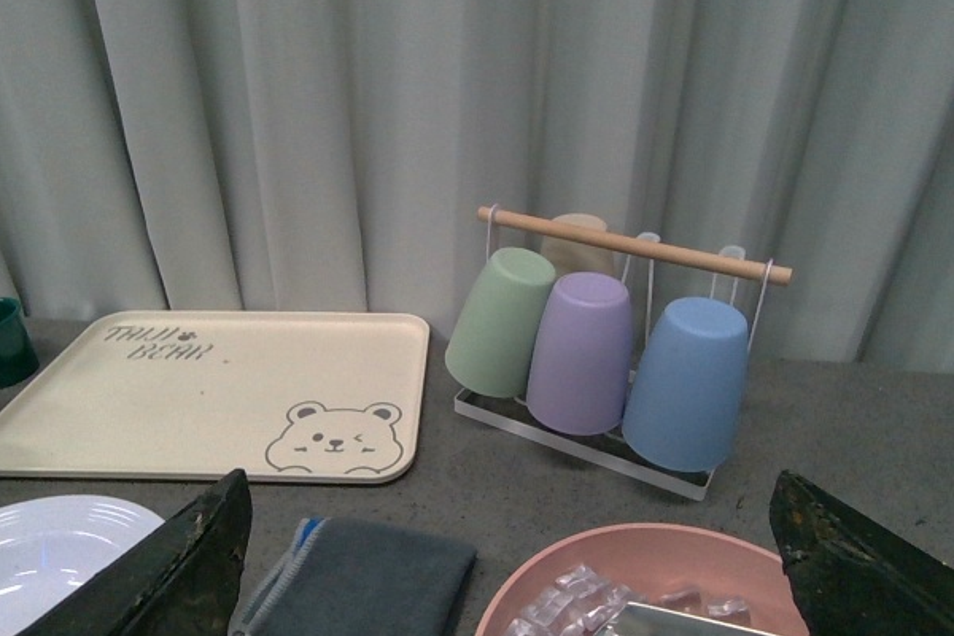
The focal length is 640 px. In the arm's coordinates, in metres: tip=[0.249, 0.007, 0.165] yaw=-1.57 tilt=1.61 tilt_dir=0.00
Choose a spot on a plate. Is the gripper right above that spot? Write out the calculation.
Plate: pixel (16, 570)
Spot straight below the gripper: below the image
Gap right in the image ≈ -0.301 m
Gap up in the image ≈ 0.217 m
Image right, in the arm's axes = (cos(yaw), sin(yaw)) = (cos(-1.57), sin(-1.57)) = (0.001, -1.000)
Image up, in the arm's axes = (-sin(yaw), cos(yaw)) = (1.000, 0.001)
Move = gap right × image right + gap up × image up = -0.301 × (0.001, -1.000) + 0.217 × (1.000, 0.001) = (0.217, 0.301) m
Target = tip + move = (0.249, 0.007) + (0.217, 0.301) = (0.466, 0.308) m
Distance to move = √(0.217² + 0.301²) = 0.371 m
Lined up (within 0.02 m)? 0.371 ≥ 0.02, so no
